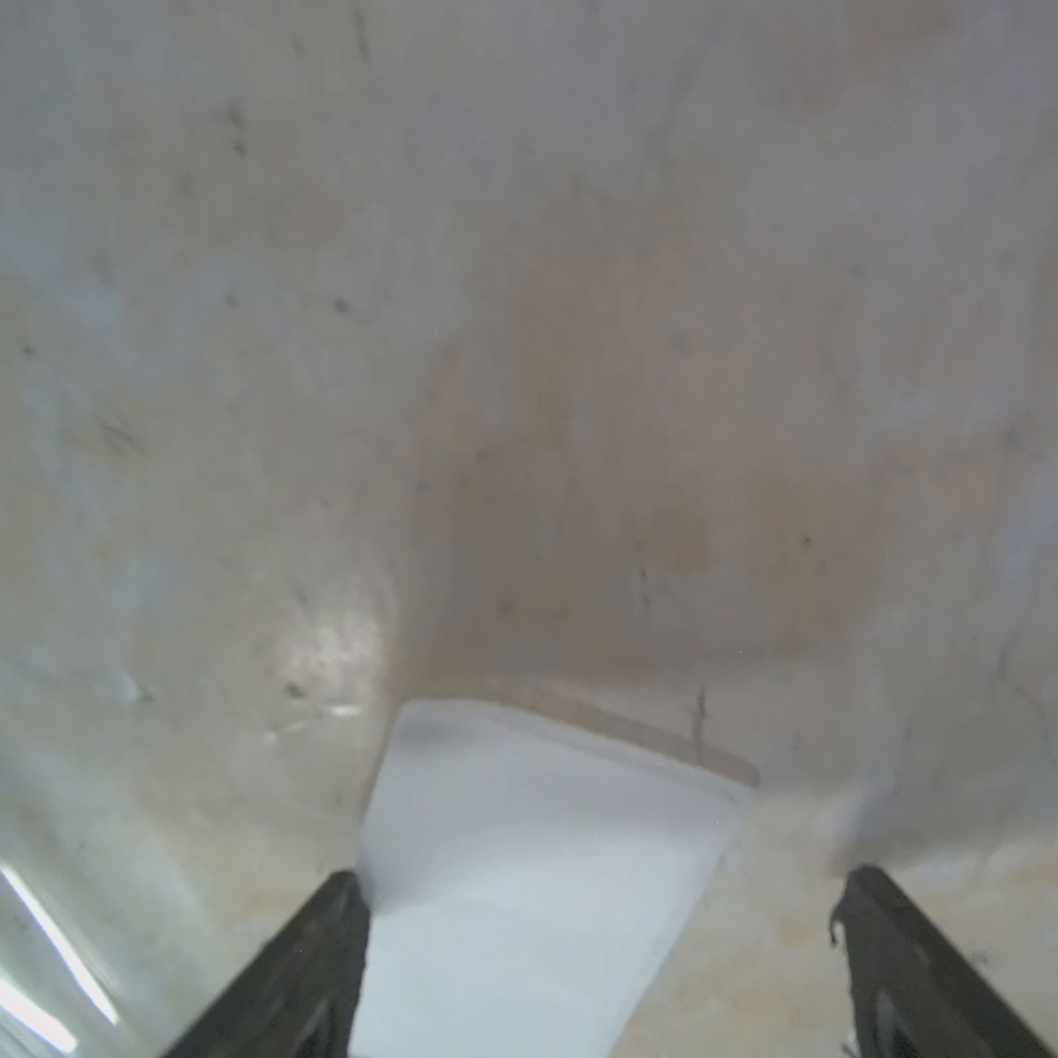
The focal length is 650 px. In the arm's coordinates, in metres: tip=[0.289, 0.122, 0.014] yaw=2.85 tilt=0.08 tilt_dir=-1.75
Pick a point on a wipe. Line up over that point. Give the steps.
Wipe: pixel (535, 860)
Where the gripper would land: (614, 863)
Gap right in the image ≈ -0.011 m
Gap up in the image ≈ 0.000 m
Image right, in the arm's axes = (cos(yaw), sin(yaw)) = (cos(2.85), sin(2.85)) = (-0.958, 0.287)
Image up, in the arm's axes = (-sin(yaw), cos(yaw)) = (-0.287, -0.958)
Move = gap right × image right + gap up × image up = -0.011 × (-0.958, 0.287) + 0.000 × (-0.287, -0.958) = (0.011, -0.003) m
New position = tip + move = (0.289, 0.122) + (0.011, -0.003) = (0.300, 0.119) m
Length of the move = √(0.011² + (-0.003)²) = 0.011 m
Lined up already (within 0.02 m)? 0.011 < 0.02, so yes
